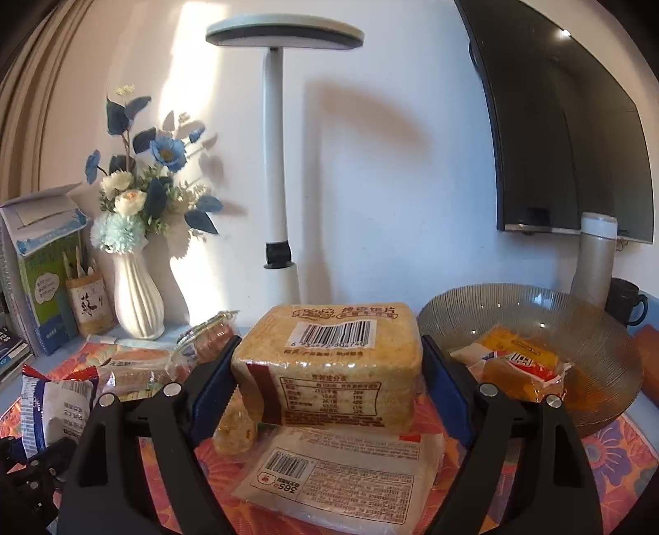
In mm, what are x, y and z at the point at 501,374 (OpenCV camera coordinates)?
(120, 72, 138)

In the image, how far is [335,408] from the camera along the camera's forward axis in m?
0.085

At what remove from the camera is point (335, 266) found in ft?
1.286

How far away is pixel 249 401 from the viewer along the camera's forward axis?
0.092 meters

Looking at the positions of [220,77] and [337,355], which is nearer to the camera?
[337,355]

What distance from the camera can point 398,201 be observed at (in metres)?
0.370

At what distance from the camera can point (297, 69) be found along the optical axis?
0.309 meters

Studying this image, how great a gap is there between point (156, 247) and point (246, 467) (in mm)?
387

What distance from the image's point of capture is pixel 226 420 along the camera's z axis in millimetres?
139

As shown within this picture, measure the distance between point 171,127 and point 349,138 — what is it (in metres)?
0.303

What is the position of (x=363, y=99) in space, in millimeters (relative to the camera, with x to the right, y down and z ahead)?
(52, -266, 327)

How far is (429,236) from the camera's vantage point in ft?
1.261

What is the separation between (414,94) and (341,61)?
0.130 metres

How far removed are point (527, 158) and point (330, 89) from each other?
0.314 meters

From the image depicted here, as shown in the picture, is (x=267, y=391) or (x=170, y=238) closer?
(x=267, y=391)

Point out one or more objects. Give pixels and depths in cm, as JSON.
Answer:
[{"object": "cracker pack", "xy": [330, 362], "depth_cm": 8.1}, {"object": "flat packet", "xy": [342, 478], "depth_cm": 12.0}]

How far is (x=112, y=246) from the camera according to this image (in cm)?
26.9

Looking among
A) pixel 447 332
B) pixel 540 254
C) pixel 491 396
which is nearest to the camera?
pixel 491 396
